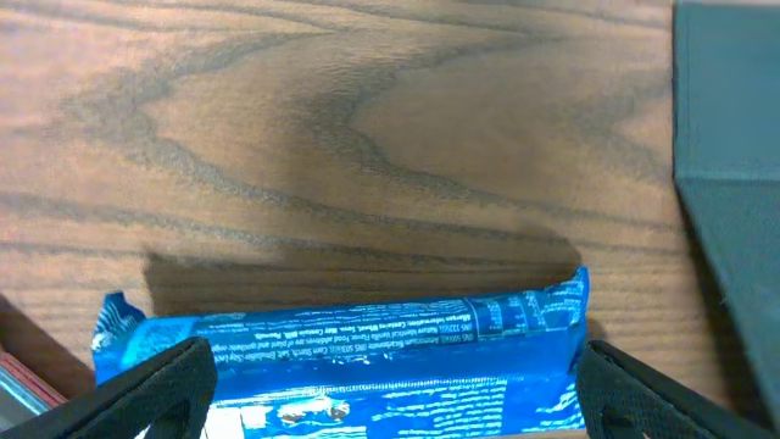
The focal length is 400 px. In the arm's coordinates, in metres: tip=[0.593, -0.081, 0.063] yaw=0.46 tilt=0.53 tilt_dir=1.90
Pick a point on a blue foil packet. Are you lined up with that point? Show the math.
Blue foil packet: at (354, 348)
Spot straight below the gripper: (383, 337)
Gap right in the picture ≈ -0.009 m
Gap up in the picture ≈ -0.003 m
Picture right, in the arm's axes = (cos(yaw), sin(yaw)) = (cos(0.46), sin(0.46)) = (0.896, 0.444)
Picture up, in the arm's axes = (-sin(yaw), cos(yaw)) = (-0.444, 0.896)
Move = gap right × picture right + gap up × picture up = -0.009 × (0.896, 0.444) + (-0.003) × (-0.444, 0.896) = (-0.007, -0.007) m
New position = tip + move = (0.593, -0.081) + (-0.007, -0.007) = (0.586, -0.088) m
Distance to move = √((-0.007)² + (-0.007)²) = 0.010 m
Lined up (within 0.02 m)? 0.010 < 0.02, so yes
